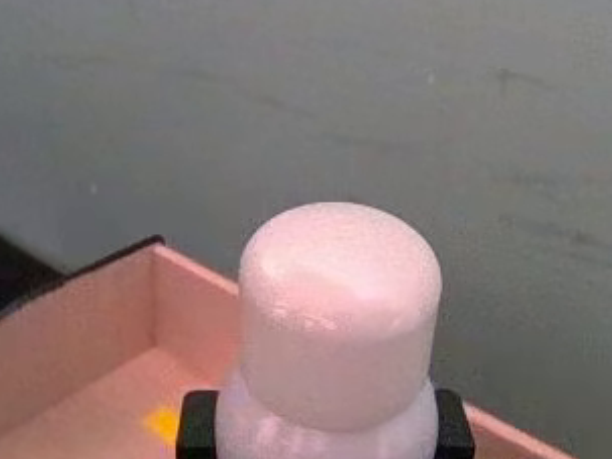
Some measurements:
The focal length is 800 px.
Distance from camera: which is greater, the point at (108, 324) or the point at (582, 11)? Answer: The point at (108, 324).
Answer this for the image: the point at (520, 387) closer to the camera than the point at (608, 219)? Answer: No.
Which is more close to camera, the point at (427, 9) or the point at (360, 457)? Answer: The point at (360, 457).
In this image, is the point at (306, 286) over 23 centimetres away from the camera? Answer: No.
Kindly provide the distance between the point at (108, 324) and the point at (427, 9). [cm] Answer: 19.1 centimetres.
